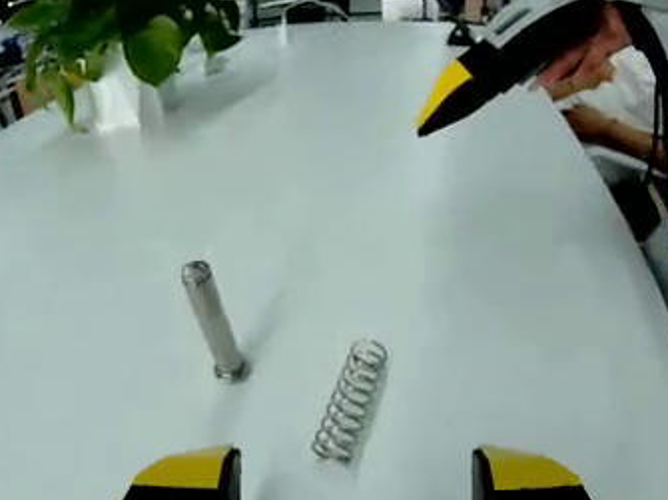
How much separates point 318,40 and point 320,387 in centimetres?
108.3

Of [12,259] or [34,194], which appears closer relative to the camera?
[12,259]

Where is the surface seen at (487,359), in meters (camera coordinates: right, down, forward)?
(0.068, 0.049, 0.175)

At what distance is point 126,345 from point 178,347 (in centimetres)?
3.2

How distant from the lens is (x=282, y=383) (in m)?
0.17

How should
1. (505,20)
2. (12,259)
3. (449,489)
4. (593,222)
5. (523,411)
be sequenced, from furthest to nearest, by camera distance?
1. (12,259)
2. (593,222)
3. (505,20)
4. (523,411)
5. (449,489)

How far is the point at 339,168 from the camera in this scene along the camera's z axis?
34.6cm

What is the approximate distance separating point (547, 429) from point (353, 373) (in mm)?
84

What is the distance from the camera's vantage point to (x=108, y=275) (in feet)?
0.82

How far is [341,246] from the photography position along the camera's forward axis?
0.836ft

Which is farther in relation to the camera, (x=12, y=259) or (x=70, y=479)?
(x=12, y=259)

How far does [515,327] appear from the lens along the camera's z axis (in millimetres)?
188

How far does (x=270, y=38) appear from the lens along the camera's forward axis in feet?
3.97

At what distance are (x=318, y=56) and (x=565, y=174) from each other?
656mm

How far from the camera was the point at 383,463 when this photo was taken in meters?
0.14

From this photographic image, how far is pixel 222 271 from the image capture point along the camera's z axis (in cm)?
24.2

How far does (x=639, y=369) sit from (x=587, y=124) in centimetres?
87.8

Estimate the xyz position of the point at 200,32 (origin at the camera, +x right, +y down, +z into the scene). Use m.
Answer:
(-0.189, -0.307, 0.517)

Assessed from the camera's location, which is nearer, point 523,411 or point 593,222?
point 523,411

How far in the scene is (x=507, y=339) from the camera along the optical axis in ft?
0.60

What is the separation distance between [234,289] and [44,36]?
52.2 cm

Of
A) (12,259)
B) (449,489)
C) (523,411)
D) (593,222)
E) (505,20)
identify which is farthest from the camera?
(12,259)

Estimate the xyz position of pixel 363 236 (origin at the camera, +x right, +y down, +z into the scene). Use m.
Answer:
(0.019, -0.009, 0.261)
